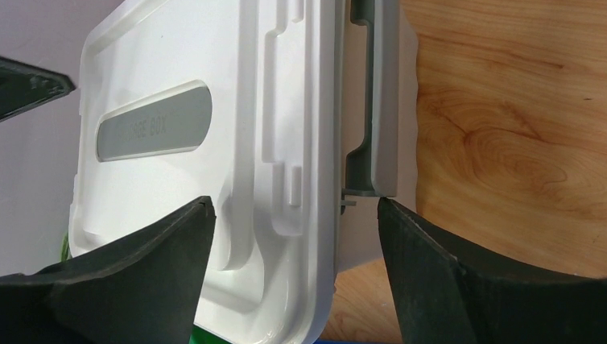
Operator: please estimate depth for point (104, 98)
(a) 1224 millimeters (b) 579 millimeters (c) 2590 millimeters (d) 274 millimeters
Robot: (d)
Operator: Let me know the depth of point (478, 155).
(a) 87 millimeters (b) 142 millimeters (c) 233 millimeters (d) 382 millimeters
Robot: (c)
Operator: Taking depth into account, what's the distance between point (62, 278) and point (590, 37)?
(a) 268 millimeters (b) 409 millimeters
Robot: (a)
Operator: Depth estimate for point (483, 184), please.
(a) 119 millimeters (b) 230 millimeters
Robot: (b)
